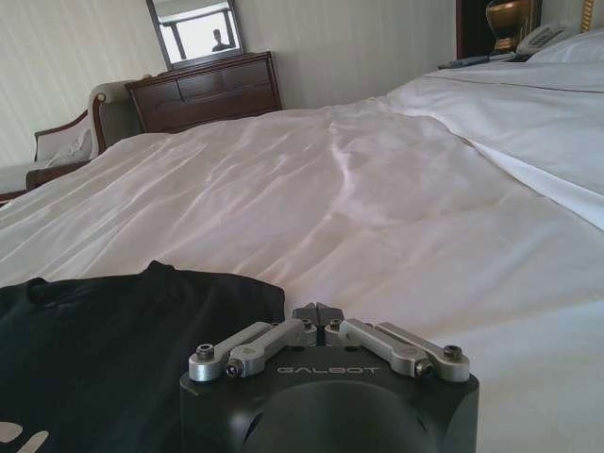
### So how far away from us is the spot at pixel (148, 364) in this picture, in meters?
Seen from the camera, the spot at pixel (148, 364) lies at a depth of 0.300 meters.

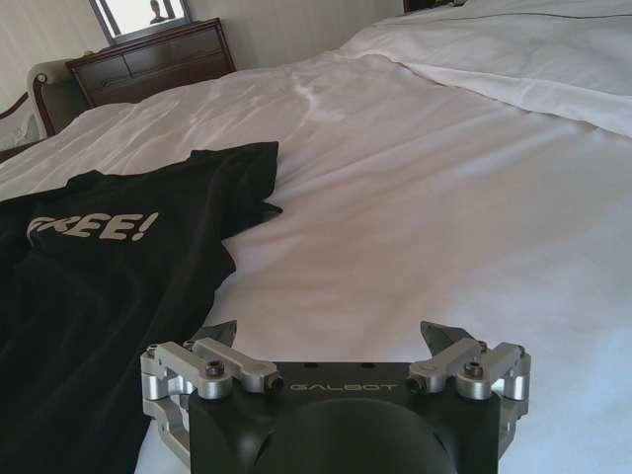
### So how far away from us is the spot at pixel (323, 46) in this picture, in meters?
Seen from the camera, the spot at pixel (323, 46) lies at a depth of 3.301 meters.

